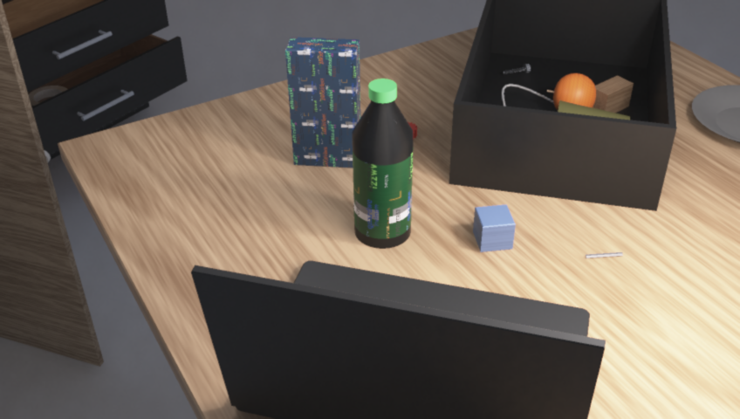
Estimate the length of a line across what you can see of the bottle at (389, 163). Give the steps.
Physical size: about 6.6 cm
Endpoints: (352, 163), (412, 163)
Size in pixels = 412 - 352 = 60 px
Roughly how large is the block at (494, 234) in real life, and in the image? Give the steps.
Physical size: about 5.1 cm
Endpoints: (492, 206), (496, 250)
Size in pixels = sqrt((496 - 492)^2 + (250 - 206)^2) = 44 px
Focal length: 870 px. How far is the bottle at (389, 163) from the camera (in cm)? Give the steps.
Depth = focal length * physical size / size in pixels = 870 * 6.6 / 60 = 95.7 cm
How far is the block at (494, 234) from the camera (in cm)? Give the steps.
Depth = focal length * physical size / size in pixels = 870 * 5.1 / 44 = 100.8 cm
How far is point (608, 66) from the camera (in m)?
1.366
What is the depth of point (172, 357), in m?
0.889
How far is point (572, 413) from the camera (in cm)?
68.4
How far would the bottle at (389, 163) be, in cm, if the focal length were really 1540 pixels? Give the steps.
Depth = focal length * physical size / size in pixels = 1540 * 6.6 / 60 = 169.4 cm
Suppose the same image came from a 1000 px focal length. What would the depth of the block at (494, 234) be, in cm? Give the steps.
Depth = focal length * physical size / size in pixels = 1000 * 5.1 / 44 = 115.9 cm
